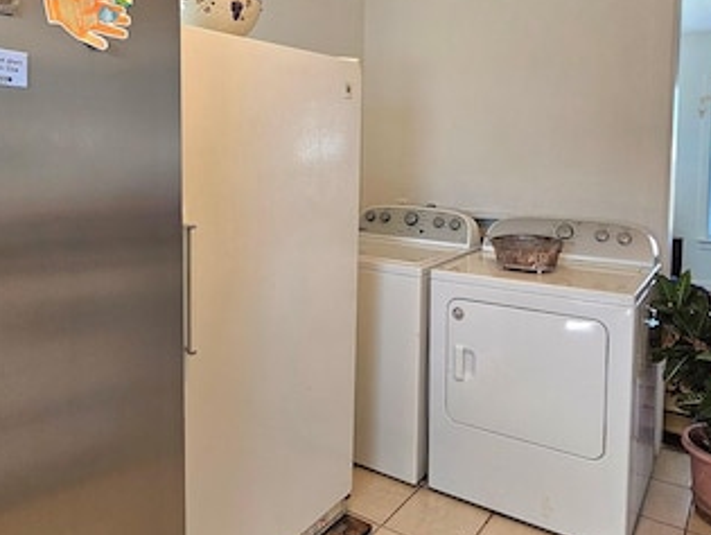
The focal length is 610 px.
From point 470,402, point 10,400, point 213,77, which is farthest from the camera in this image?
point 470,402

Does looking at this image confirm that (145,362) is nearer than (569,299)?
Yes

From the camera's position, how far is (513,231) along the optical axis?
283cm

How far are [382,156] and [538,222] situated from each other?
3.16 ft

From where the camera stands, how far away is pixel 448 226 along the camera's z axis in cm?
295

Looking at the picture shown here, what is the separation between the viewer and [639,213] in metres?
2.64

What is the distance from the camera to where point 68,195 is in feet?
3.38

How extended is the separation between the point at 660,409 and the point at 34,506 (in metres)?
2.60

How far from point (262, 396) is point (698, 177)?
18.9 ft

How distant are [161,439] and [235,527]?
26.1 inches

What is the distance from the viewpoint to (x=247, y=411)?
1.79 m

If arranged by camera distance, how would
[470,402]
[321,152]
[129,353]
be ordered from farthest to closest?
[470,402]
[321,152]
[129,353]

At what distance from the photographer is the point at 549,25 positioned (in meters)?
2.71

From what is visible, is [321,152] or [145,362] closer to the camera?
[145,362]

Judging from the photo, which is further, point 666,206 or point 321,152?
point 666,206

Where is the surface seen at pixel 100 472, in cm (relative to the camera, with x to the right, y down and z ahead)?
(-48, 37, 118)

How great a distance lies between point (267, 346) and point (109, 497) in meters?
0.68

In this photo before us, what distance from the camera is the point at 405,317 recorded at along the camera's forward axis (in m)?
2.49

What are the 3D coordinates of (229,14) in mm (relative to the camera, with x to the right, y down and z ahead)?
(-380, -765, 1742)

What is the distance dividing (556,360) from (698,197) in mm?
4873

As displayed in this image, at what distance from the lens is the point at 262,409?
1.85 m

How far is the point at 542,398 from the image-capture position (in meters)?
2.26

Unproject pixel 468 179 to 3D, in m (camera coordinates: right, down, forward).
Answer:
(0.57, -0.47, 3.07)
